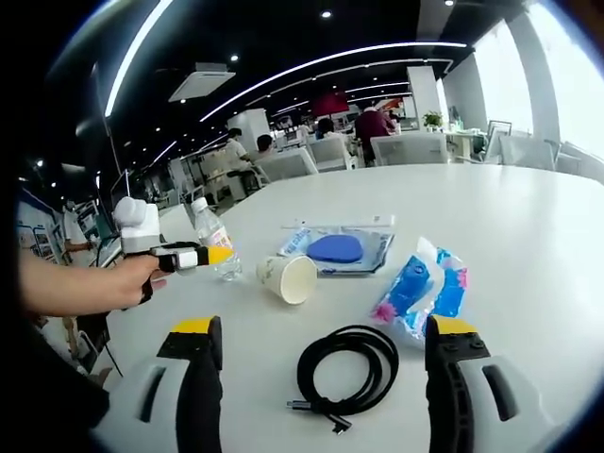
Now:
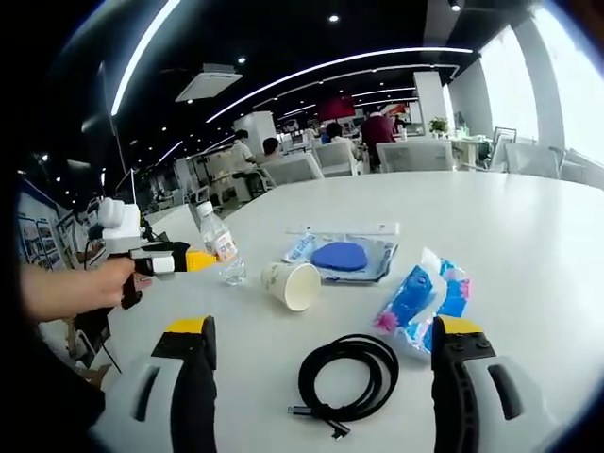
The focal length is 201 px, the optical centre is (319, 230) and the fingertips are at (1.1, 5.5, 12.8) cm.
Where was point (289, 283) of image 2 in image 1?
[284, 277]
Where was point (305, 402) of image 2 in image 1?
[304, 396]
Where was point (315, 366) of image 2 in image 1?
[313, 359]
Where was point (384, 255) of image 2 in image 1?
[380, 246]
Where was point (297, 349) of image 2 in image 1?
[295, 343]
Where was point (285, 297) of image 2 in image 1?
[281, 291]
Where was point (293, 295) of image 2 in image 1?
[290, 289]
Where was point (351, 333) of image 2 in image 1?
[349, 324]
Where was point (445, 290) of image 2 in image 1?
[443, 279]
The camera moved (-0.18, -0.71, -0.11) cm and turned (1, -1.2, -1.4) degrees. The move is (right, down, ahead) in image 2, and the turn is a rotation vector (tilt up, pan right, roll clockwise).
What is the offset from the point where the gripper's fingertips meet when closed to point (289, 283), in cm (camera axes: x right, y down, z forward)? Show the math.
Same point in image 1: (284, 277)
Lens distortion: small
Without the rotation = (284, 277) rotated by (-1, 1.2, 1.4) degrees = (287, 280)
Parallax in y = 280 − 283 = -3 px, too small to triangulate
Estimated depth ≈ 27.5 cm
Right of the camera ≈ -4.3 cm
Down from the camera ≈ 7.5 cm
From the fingertips = (right, down, depth) − fingertips = (-4.3, 7.5, 27.5) − (1.1, 5.5, 12.8) = (-5.4, 2.0, 14.7) cm
Between the fingers? no
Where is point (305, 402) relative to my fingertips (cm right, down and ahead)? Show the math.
Same point in image 1: (304, 396)
Lens distortion: too large to triangulate
Estimated depth ≈ 15.8 cm
Right of the camera ≈ -1.6 cm
Down from the camera ≈ 18.8 cm
From the fingertips = (right, down, depth) − fingertips = (-1.6, 18.8, 15.8) − (1.1, 5.5, 12.8) = (-2.7, 13.3, 3.0) cm
Between the fingers? no
